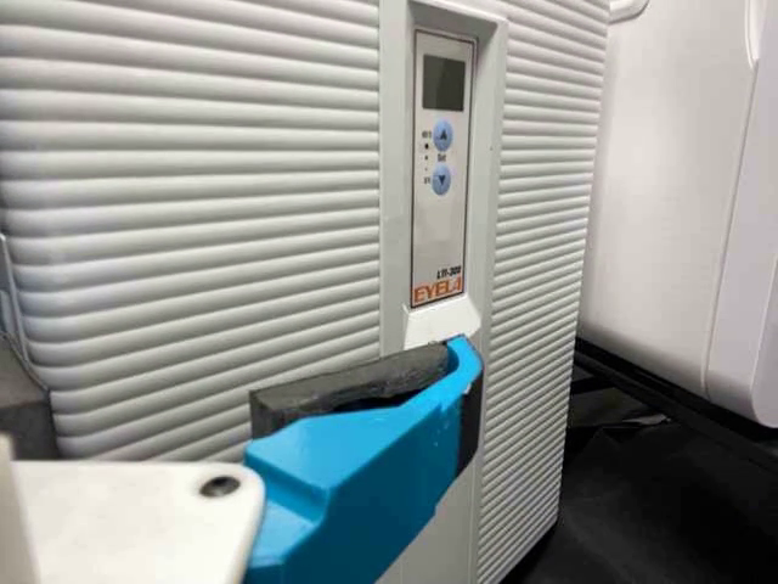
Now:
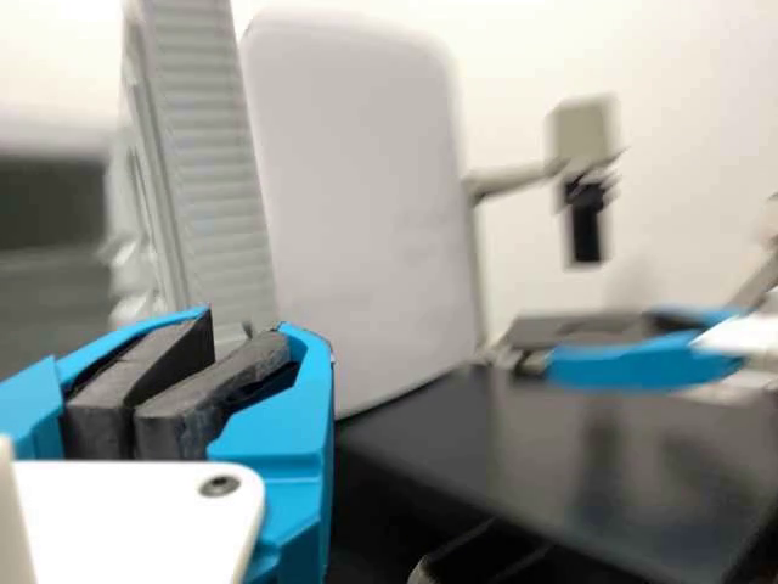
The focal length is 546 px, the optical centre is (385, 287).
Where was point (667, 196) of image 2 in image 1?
out of view
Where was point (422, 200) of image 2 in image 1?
out of view
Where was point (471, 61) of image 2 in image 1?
out of view
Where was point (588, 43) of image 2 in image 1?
out of view
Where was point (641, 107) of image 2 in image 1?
out of view
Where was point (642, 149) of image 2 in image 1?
out of view
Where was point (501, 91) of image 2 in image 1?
out of view
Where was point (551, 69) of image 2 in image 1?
out of view
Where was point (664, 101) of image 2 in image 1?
out of view
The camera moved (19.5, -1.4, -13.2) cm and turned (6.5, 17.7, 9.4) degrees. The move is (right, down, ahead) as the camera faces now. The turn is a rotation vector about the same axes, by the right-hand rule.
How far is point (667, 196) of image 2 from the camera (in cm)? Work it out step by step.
In image 1: out of view, so can't triangulate
Estimated depth ≈ 84.9 cm
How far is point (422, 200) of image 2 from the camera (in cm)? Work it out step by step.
In image 1: out of view, so can't triangulate
Estimated depth ≈ 49.5 cm
